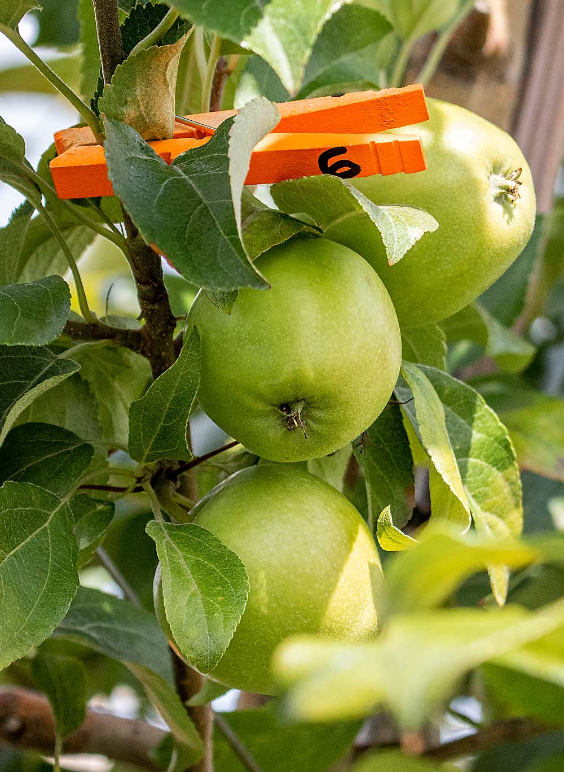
Question: How far is the orange clothespin at 284,147 from where the picture was taken? Use centimeters. Format: JSON
Answer: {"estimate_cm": 23.0}

Question: Say the depth of the apple cluster at 340,378. Use centimeters. Format: JSON
Answer: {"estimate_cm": 21.9}

Question: For this image, determine the depth of the shaded leaf at 467,452. Use centimeters. Format: JSON
Answer: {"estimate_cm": 27.2}

Question: Please tell me the depth of the point at 132,108 as seen from the camera. Use centimeters. Format: JSON
Answer: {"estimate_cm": 22.5}

Question: What's the distance to the large green apple at 290,567 from the camera position? Use centimeters. Format: JSON
Answer: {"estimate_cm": 22.5}

Question: Please give distance of the large green apple at 290,567 from the orange clothespin at 284,147. Use centimeters. Format: JSON
Answer: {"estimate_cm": 7.9}

Question: Estimate how far the shaded leaf at 467,452 lies from the apple cluster at 340,378 in the physical scene. Use centimeters. Format: JSON
Answer: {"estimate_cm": 6.3}

